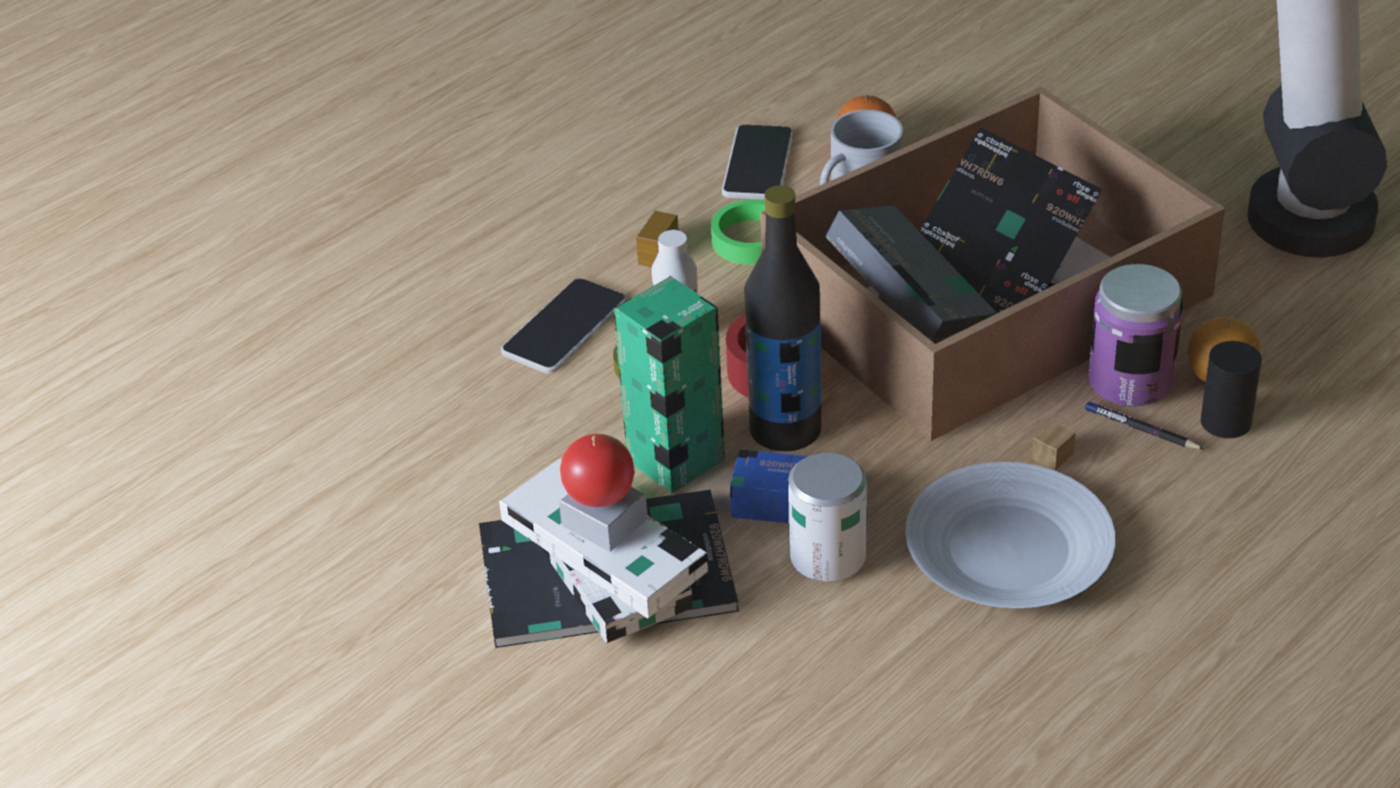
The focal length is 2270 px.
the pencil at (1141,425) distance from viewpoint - 7.7 feet
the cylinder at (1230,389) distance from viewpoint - 7.5 feet
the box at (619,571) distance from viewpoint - 7.0 feet
